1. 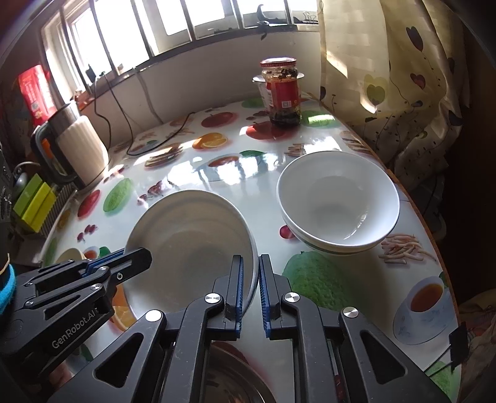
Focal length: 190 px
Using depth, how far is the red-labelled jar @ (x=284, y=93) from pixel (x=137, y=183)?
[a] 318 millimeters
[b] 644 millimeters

a

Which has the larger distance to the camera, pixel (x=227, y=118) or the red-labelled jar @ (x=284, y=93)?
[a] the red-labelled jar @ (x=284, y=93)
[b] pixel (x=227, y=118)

b

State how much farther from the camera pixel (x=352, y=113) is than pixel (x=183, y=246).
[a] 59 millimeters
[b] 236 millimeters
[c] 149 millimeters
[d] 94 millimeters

b

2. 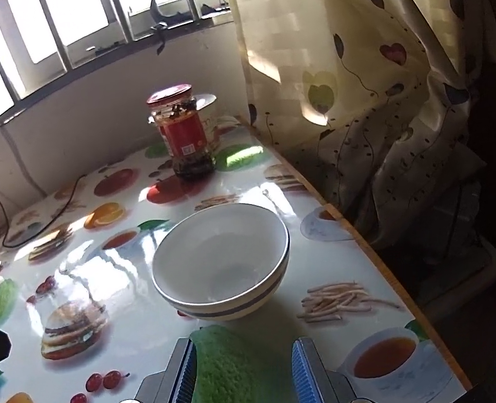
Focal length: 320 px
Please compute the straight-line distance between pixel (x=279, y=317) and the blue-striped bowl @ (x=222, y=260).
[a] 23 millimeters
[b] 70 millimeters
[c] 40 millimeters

b

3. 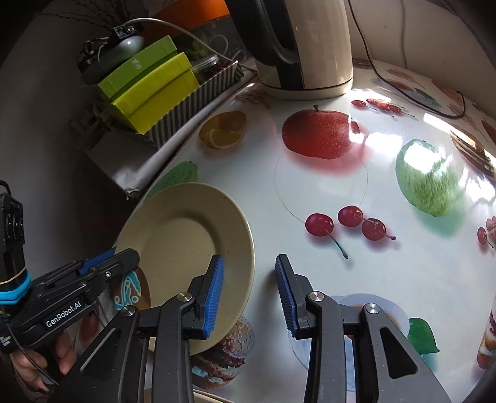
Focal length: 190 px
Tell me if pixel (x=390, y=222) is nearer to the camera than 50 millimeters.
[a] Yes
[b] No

b

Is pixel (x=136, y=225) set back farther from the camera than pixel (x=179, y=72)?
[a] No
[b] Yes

a

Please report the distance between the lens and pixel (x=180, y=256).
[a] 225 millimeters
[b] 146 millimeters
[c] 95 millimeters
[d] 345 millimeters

b

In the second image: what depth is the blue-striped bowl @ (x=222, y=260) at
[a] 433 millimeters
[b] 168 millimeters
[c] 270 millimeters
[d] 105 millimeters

c

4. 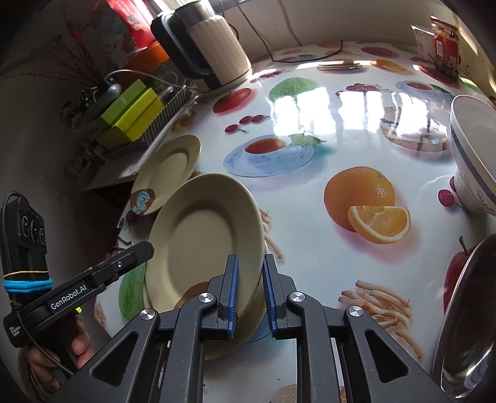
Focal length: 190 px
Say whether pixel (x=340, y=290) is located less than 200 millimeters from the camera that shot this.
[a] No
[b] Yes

b

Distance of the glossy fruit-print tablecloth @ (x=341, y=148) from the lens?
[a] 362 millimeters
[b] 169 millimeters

b

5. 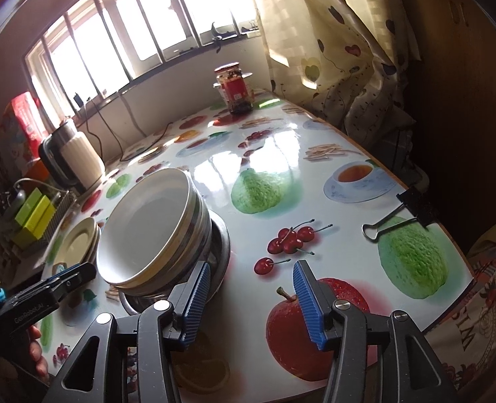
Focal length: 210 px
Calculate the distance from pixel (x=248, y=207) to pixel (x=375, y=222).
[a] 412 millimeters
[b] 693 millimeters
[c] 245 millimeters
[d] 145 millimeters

d

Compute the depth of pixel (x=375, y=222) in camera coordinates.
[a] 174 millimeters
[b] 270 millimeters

a

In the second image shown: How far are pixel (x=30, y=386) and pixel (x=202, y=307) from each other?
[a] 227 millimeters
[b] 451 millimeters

a

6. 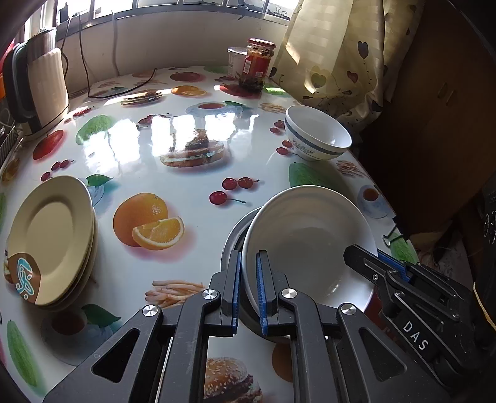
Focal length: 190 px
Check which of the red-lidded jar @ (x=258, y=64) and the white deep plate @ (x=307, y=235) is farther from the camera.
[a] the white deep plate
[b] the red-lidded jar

b

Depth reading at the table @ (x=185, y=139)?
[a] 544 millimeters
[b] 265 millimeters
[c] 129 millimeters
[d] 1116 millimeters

b

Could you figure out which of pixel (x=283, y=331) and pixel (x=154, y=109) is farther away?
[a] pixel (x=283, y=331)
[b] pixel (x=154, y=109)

b

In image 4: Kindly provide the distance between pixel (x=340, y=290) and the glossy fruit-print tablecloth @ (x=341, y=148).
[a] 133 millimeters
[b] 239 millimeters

a

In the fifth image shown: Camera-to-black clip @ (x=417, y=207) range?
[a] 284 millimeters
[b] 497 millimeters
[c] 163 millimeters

c

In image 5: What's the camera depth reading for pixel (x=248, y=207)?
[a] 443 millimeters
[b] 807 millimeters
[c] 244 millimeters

c

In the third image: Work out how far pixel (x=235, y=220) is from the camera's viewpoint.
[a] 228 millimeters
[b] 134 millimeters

b

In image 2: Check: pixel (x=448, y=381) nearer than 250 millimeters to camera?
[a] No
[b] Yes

b

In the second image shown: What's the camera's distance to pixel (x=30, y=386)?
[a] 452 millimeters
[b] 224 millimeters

b

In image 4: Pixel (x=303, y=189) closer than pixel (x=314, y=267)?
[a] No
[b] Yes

a

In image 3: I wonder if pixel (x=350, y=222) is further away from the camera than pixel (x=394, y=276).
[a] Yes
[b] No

a

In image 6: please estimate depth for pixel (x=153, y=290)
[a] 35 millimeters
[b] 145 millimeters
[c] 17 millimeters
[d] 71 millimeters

b

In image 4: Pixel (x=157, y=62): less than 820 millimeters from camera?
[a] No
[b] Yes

b

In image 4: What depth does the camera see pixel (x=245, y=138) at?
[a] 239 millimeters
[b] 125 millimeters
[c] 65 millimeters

a

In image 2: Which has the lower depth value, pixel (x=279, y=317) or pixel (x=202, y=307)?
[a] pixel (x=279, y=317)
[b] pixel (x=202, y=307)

b

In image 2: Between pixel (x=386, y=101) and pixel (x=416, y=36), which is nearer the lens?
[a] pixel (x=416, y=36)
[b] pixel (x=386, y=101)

a

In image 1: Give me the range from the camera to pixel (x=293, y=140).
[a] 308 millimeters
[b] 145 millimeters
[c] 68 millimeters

a

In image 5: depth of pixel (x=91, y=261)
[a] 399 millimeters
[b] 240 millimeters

b

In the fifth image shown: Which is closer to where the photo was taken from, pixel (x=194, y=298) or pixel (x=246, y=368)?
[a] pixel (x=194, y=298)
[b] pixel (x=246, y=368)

a

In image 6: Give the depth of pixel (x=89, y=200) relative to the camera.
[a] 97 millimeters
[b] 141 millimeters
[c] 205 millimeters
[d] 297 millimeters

b

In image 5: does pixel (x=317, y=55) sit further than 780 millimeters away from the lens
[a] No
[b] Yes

a

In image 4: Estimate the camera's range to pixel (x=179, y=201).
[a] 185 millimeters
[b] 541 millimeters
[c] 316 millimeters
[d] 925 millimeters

a

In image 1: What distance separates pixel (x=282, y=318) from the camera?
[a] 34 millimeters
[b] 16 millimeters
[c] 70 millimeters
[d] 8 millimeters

c

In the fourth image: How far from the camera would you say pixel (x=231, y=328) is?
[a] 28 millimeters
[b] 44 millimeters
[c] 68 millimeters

c

